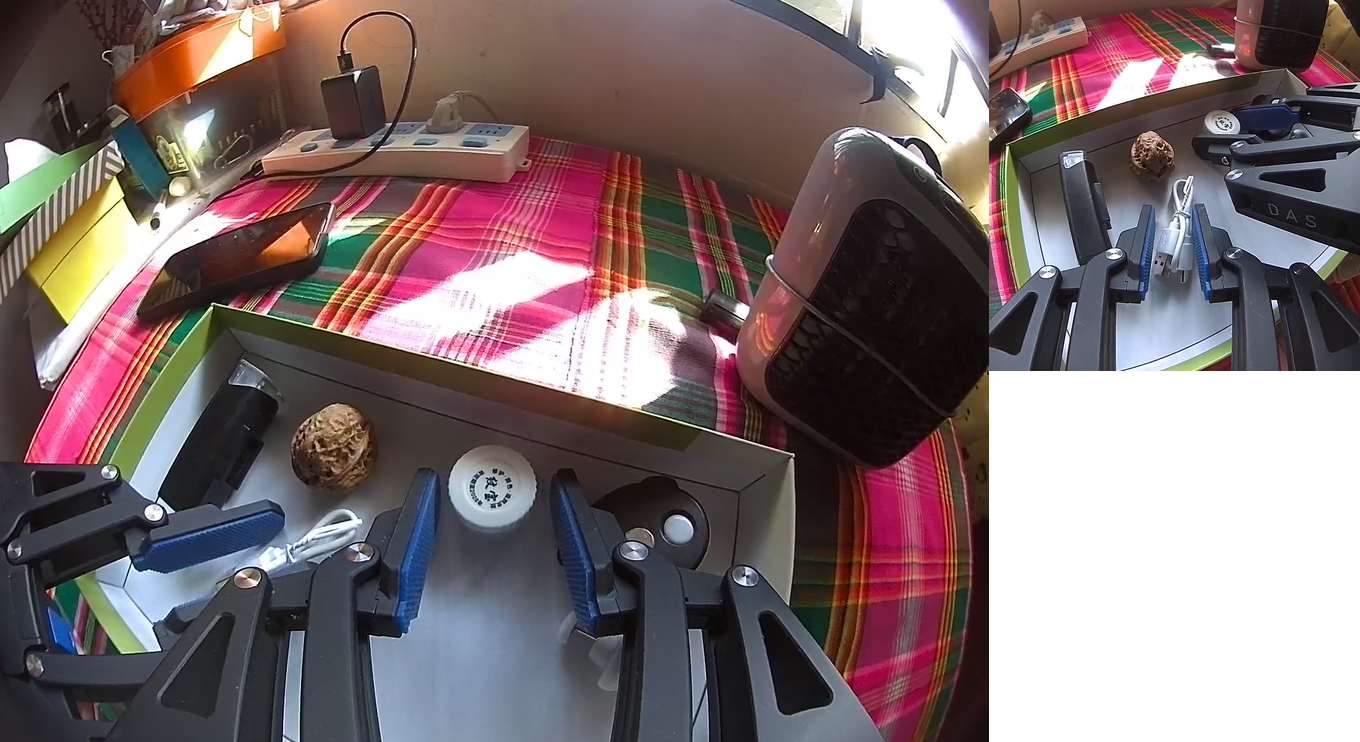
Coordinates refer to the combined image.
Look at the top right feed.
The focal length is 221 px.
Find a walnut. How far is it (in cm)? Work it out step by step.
Location: (1152, 161)
Edge pixels: (1148, 179), (1157, 133)
Span in pixels = √((1157 - 1148)² + (179 - 133)²) = 47 px
True span ≈ 2.7 cm
Distance = focal length · true span / span in pixels = 221 · 2.7 / 47 = 12.7 cm
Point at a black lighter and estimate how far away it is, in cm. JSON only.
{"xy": [1083, 205], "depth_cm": 10.2}
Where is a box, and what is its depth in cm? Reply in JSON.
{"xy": [1115, 112], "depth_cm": 13.6}
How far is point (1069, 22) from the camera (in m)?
0.26
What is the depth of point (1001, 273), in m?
0.10
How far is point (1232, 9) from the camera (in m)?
0.41
